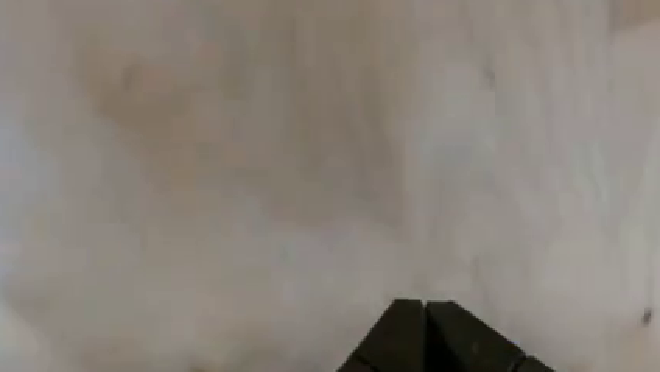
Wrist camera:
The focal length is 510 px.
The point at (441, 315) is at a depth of 8.6 centimetres.
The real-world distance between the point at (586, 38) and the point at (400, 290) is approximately 7.0 centimetres.
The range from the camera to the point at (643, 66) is 9.6 centimetres.
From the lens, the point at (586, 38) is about 9.2 centimetres away.
